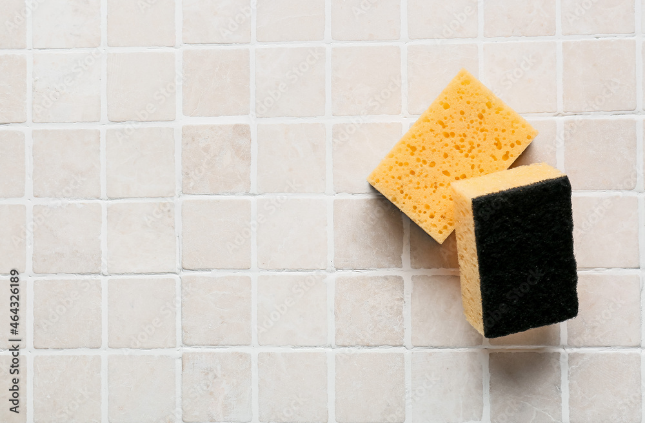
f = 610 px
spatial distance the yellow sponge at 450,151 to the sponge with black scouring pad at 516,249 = 73 mm
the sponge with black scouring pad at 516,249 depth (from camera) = 364 mm
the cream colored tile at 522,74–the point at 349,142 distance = 124 mm
